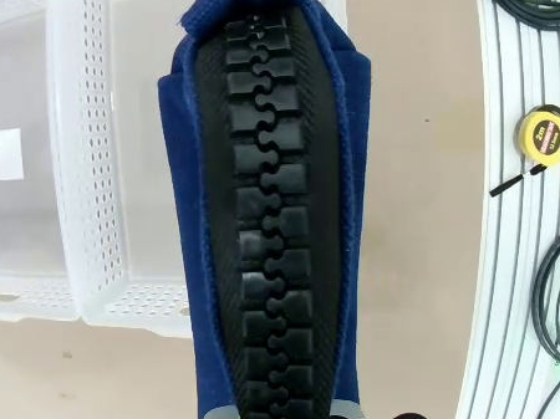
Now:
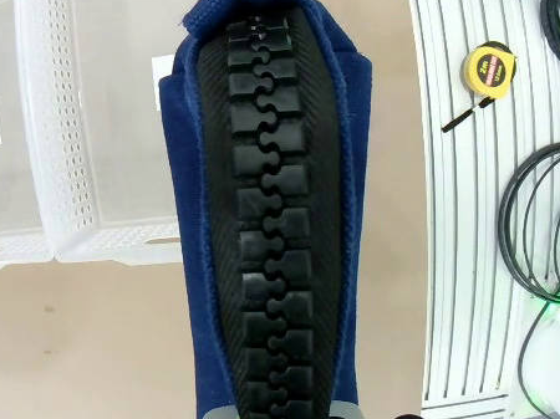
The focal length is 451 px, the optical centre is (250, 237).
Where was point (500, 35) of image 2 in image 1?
[557, 98]
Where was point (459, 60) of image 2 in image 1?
[514, 122]
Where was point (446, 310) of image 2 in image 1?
[471, 372]
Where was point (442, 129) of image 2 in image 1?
[490, 193]
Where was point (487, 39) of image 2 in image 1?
[543, 101]
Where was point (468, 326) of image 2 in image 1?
[491, 389]
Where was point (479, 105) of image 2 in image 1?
[530, 171]
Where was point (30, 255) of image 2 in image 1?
[53, 311]
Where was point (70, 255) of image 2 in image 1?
[98, 318]
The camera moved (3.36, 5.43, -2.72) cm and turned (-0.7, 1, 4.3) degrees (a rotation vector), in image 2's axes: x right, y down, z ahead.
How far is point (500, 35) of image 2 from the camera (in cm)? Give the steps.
Same point in image 1: (557, 98)
Lens distortion: too large to triangulate
Depth ~ 47.3 cm
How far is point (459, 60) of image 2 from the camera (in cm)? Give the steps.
Same point in image 1: (514, 122)
Lens distortion: too large to triangulate
Depth ~ 48.9 cm
